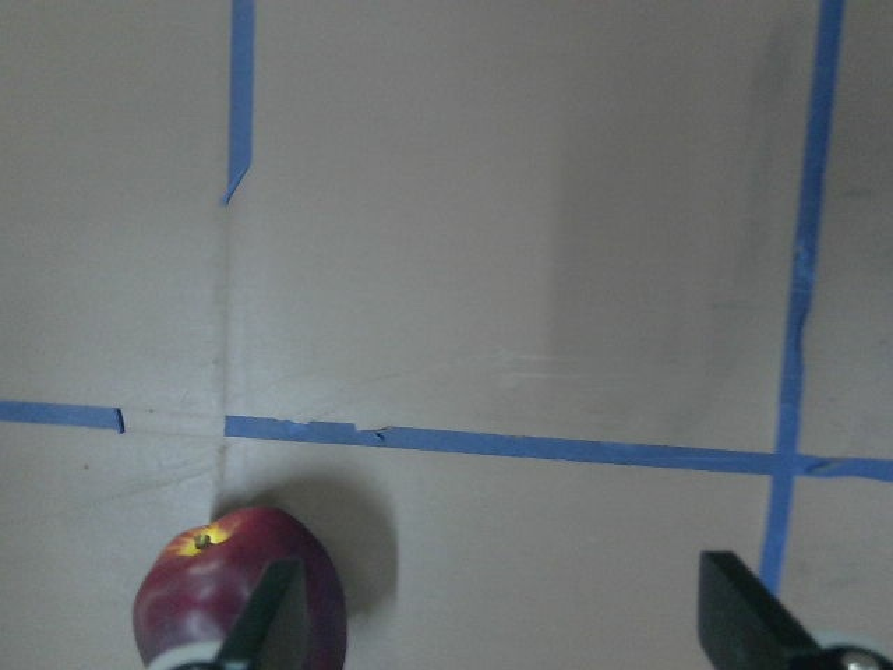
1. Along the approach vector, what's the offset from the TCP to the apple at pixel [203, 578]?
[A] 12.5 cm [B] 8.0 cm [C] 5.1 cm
B
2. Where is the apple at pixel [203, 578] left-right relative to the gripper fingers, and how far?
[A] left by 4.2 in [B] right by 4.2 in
A
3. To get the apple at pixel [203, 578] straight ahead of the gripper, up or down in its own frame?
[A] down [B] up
A
